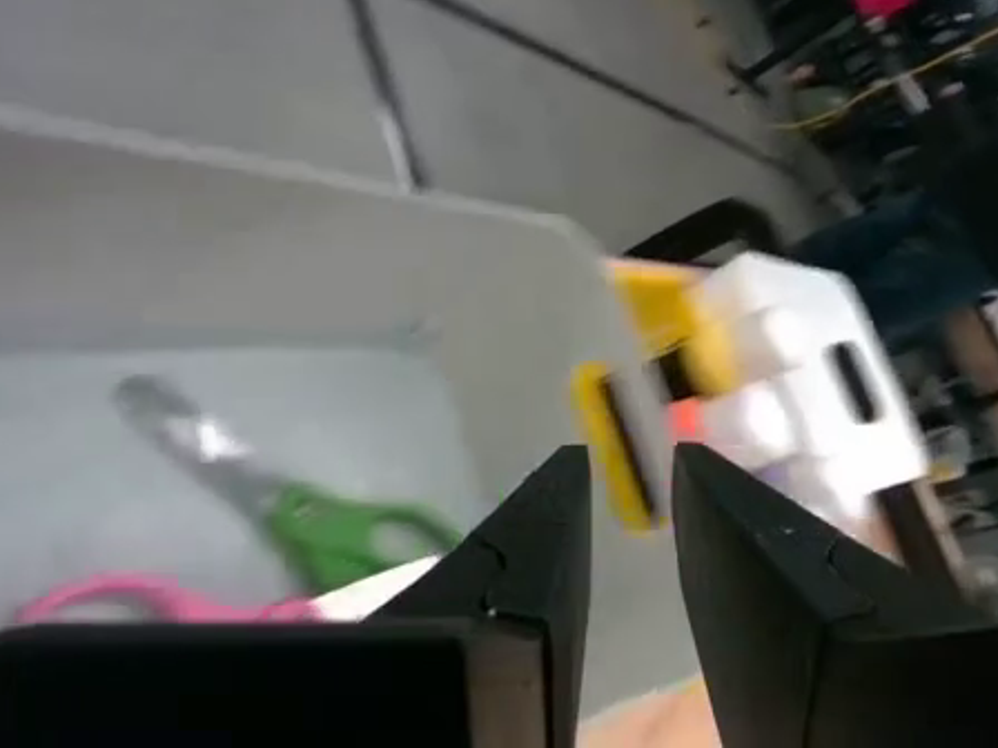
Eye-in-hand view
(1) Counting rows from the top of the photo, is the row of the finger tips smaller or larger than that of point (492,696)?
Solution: Smaller.
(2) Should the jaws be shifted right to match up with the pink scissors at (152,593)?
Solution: No.
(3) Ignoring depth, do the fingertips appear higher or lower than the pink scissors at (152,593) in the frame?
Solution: Higher.
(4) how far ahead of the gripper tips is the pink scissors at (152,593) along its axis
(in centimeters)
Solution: 4.1
